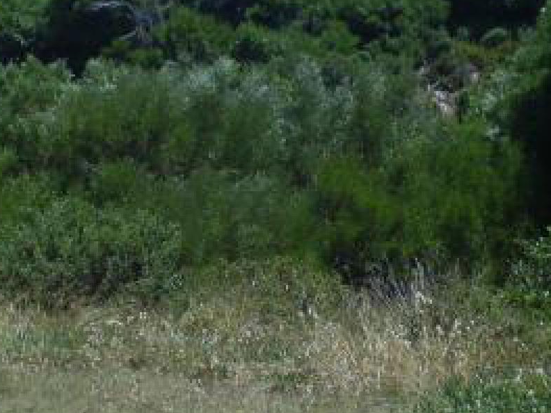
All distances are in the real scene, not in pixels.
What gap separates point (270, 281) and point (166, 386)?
128 inches

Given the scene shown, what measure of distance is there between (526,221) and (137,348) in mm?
4631

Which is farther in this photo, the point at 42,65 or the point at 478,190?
the point at 42,65

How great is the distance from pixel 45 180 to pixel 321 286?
651 cm

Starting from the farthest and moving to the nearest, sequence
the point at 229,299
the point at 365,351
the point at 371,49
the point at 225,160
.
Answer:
the point at 371,49 → the point at 225,160 → the point at 229,299 → the point at 365,351

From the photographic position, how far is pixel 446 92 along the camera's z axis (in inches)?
1213

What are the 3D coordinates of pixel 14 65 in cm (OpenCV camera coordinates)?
(-781, -424, 4386)

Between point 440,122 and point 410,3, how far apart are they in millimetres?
16821

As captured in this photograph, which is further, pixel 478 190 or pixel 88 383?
pixel 478 190

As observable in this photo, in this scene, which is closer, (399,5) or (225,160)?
(225,160)

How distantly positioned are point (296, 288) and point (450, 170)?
2564mm

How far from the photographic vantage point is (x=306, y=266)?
16.8 metres

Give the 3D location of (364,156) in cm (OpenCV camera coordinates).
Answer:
(124, -71, 2036)

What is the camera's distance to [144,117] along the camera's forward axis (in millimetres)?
21829

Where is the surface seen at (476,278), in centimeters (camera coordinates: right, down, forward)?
(211, 75, 1514)

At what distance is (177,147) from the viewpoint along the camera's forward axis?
21636 millimetres

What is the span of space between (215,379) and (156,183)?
7.14 m

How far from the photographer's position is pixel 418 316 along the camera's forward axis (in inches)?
548

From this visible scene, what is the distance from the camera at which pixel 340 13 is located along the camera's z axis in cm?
3739

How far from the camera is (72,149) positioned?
71.9ft

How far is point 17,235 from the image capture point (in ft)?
60.8

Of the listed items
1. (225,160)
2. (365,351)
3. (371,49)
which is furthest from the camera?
(371,49)

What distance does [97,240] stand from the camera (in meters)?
17.9
